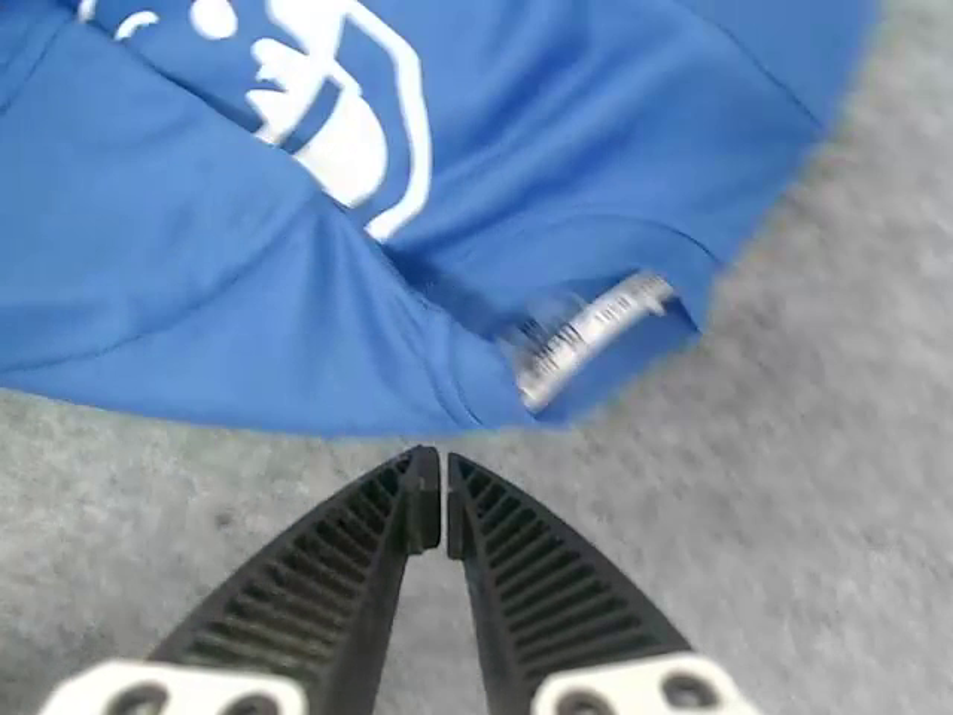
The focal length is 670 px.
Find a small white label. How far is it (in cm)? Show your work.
Pixel: (644, 294)
Opposite edges: (575, 316), (600, 349)
Size in the image = √((600 − 575)² + (349 − 316)²) = 41 px
True size ≈ 1.4 cm
Distance from the camera = focal length × true size ÷ size in the image = 670 × 1.4 ÷ 41 = 22.9 cm
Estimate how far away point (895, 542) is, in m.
0.261
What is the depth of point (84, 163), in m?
0.200
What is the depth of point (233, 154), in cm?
20.4
